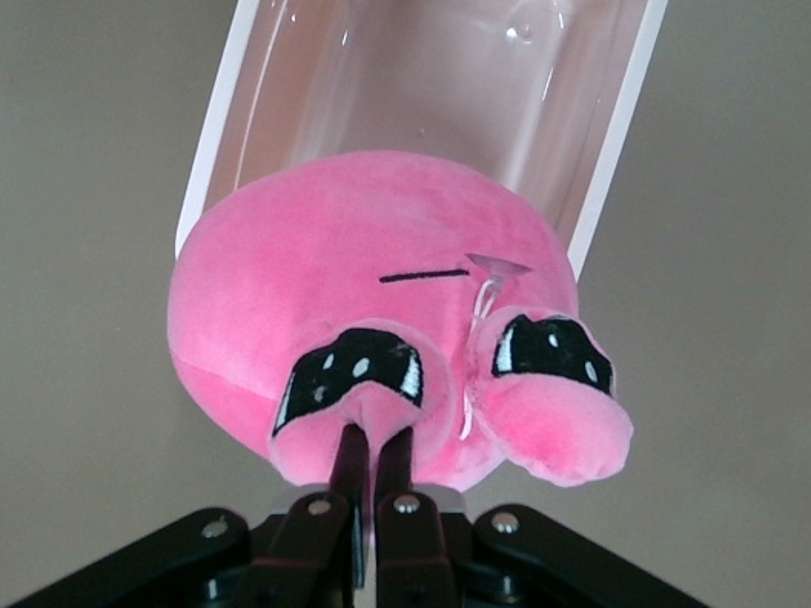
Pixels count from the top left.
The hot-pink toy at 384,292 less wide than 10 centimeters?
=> No.
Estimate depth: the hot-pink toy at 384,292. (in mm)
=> 193 millimeters.
